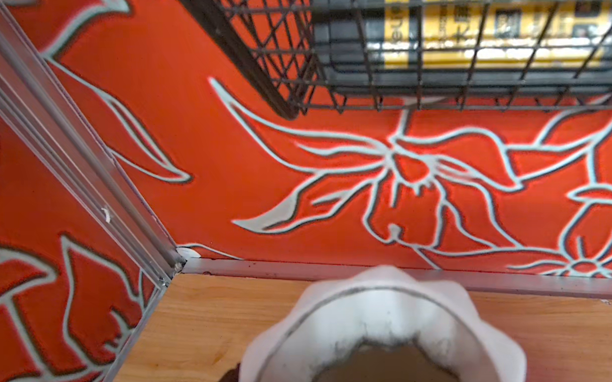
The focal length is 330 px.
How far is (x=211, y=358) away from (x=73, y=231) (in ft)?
0.595

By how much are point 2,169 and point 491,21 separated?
0.386 m

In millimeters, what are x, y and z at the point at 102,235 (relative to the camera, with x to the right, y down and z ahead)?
(-213, 46, 415)

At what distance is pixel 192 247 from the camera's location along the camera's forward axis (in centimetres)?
46.3

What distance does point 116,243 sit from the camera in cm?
43.0

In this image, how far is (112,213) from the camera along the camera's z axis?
0.403 meters

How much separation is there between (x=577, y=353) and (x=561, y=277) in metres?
0.089

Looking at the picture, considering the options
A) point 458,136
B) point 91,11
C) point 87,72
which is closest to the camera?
point 458,136

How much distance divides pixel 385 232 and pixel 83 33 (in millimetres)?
305

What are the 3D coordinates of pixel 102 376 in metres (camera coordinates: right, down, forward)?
(-0.216, 0.192, 0.417)

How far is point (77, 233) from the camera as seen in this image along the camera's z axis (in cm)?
38.9

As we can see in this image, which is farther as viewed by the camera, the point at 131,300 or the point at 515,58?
the point at 131,300

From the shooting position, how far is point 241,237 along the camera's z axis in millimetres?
425

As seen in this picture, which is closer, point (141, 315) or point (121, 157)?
point (121, 157)

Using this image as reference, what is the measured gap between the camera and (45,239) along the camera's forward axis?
363 mm

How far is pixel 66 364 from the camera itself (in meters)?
0.379

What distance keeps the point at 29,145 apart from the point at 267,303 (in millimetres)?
250

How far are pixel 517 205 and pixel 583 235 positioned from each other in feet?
0.266

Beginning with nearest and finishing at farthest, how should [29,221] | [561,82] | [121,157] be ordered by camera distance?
[561,82]
[29,221]
[121,157]

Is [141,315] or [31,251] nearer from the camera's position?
[31,251]

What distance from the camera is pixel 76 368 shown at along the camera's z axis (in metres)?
0.389

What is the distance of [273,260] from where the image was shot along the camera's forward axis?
43.9 centimetres

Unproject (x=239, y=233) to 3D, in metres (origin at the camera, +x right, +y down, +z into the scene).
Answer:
(-0.073, 0.047, 0.420)
